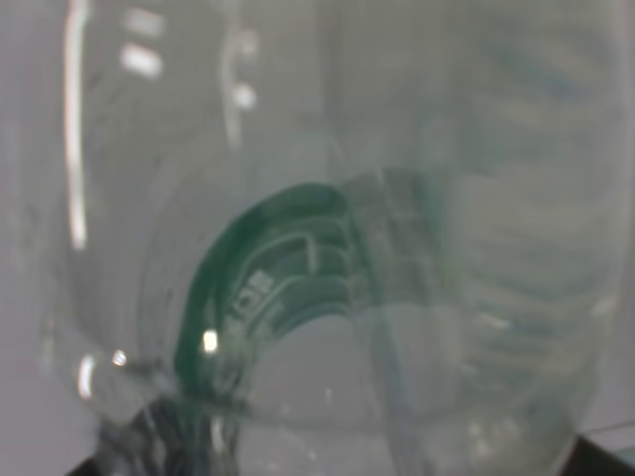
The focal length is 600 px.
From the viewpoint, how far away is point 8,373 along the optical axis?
274mm

